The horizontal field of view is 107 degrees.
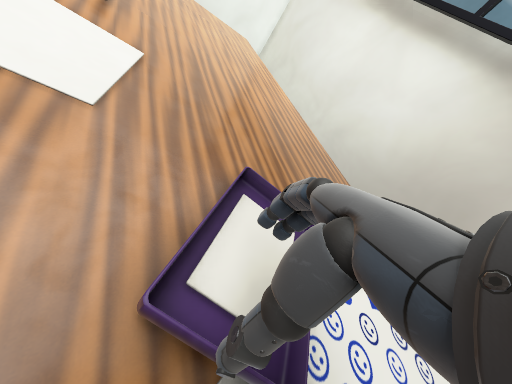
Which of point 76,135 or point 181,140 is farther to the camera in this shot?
point 181,140

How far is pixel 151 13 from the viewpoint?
0.530 meters

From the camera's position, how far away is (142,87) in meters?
0.314

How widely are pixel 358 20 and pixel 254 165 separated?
55.86 inches

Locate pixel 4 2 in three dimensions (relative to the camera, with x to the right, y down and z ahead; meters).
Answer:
(-0.332, -0.250, 0.250)

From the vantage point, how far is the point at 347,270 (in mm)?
64

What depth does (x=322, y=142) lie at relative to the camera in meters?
1.289

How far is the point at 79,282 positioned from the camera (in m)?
0.139

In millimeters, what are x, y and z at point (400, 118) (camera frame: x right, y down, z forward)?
(734, -373, 959)

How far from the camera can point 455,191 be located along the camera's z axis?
0.794 meters

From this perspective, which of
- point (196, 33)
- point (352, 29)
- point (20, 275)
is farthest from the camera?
point (352, 29)

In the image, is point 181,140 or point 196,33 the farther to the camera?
point 196,33

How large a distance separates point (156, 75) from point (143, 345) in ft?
1.359

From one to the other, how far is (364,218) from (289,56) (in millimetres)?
1913

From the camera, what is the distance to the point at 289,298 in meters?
0.071

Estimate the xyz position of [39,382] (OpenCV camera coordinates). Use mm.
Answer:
(-122, 107, 107)

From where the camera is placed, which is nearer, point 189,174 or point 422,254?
point 422,254

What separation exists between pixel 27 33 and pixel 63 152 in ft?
0.661

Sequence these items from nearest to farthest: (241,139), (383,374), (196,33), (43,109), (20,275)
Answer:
(20,275)
(43,109)
(383,374)
(241,139)
(196,33)

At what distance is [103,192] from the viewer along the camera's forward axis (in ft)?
0.604

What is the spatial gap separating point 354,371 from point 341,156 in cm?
113.2

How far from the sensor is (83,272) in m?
0.143

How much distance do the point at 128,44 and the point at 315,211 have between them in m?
0.481
